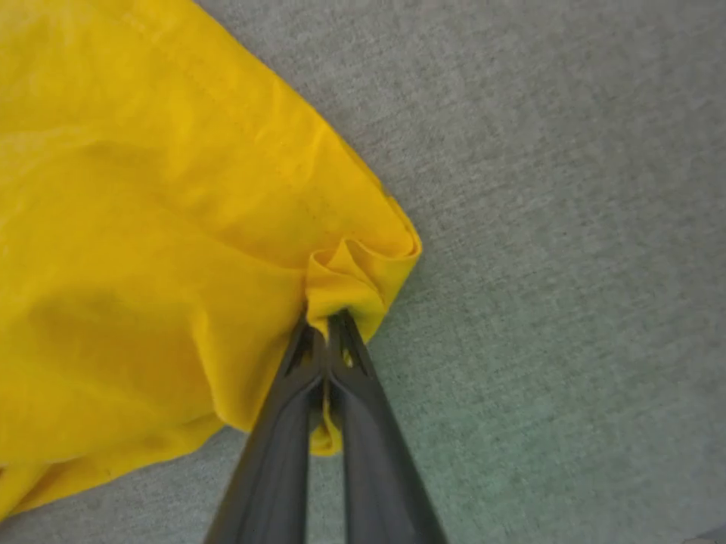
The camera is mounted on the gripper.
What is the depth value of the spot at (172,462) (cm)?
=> 10.3
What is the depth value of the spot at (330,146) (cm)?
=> 9.1
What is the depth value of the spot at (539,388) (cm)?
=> 9.4
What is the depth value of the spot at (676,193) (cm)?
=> 9.5
